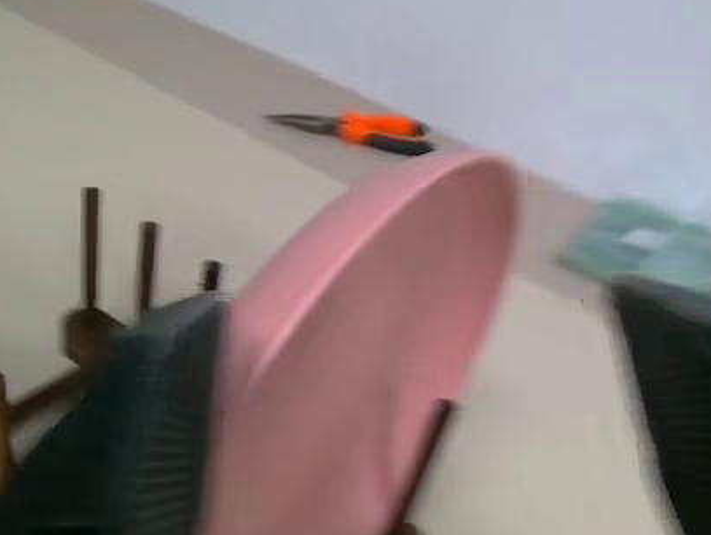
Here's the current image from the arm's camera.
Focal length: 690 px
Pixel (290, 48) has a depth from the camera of 76 cm.
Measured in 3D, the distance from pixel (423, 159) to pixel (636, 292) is 7 cm.
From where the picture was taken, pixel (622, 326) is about 10 cm away.
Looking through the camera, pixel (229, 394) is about 10 cm away.
